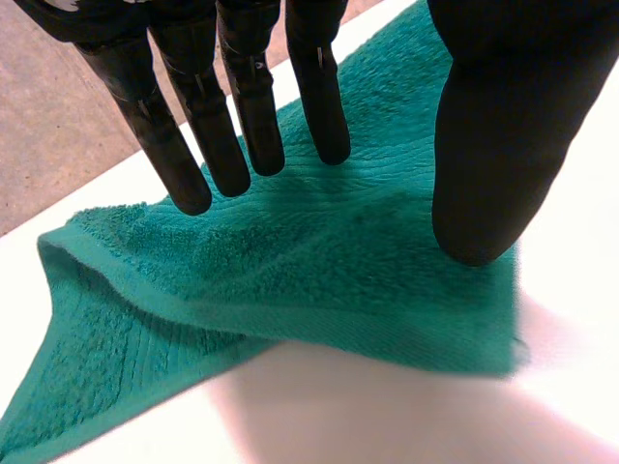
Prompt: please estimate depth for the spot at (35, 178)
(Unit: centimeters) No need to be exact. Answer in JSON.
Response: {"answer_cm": 55}

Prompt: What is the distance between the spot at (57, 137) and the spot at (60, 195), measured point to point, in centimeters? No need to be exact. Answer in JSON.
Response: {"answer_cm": 9}

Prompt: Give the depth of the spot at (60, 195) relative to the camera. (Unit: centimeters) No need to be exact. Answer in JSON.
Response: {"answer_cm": 57}

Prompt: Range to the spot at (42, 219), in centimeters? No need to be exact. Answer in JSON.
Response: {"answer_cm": 52}

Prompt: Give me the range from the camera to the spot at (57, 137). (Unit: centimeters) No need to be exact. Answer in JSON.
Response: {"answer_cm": 56}

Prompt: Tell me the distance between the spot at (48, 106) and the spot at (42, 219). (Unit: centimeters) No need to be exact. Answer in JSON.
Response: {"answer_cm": 17}

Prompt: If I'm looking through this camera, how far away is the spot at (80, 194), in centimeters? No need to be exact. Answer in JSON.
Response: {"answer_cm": 55}

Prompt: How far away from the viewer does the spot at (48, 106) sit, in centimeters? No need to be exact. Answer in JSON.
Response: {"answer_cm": 54}

